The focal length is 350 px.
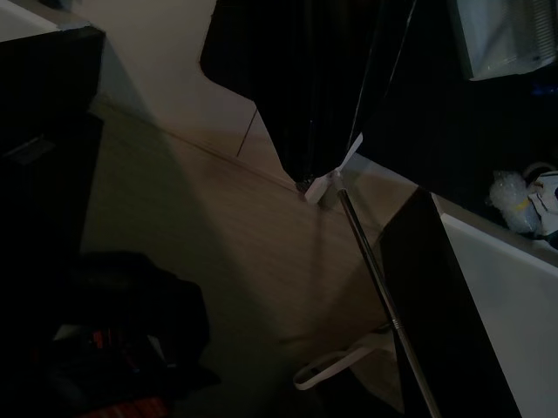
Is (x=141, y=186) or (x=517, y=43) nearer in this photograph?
(x=517, y=43)

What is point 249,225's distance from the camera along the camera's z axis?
0.931m

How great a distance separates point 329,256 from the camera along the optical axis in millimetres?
946

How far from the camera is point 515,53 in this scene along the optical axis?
0.578 metres

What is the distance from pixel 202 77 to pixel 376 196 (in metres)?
0.477

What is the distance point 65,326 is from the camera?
92.2 cm

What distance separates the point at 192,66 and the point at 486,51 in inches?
22.12

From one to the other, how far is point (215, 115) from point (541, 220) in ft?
2.470

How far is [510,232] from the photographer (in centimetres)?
79.1

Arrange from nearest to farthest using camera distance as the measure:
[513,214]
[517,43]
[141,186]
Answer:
[517,43]
[513,214]
[141,186]

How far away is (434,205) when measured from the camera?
75.0cm

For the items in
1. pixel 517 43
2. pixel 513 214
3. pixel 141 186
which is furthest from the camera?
pixel 141 186

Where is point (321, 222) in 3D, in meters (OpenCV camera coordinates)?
(0.112, 0.029, 0.892)

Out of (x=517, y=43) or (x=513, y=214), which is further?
(x=513, y=214)

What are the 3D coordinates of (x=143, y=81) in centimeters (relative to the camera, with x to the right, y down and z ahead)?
(-29.9, -28.9, 77.0)

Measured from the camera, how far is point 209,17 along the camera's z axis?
0.680 meters

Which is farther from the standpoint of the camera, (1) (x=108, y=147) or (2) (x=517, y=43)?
(1) (x=108, y=147)

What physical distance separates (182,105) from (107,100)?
184 millimetres

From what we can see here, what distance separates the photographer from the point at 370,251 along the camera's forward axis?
556 millimetres

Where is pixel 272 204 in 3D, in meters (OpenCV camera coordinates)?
(-0.014, -0.018, 0.886)

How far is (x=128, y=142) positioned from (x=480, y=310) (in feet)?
2.711

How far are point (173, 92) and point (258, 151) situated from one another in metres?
0.229

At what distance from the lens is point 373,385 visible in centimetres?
95.5
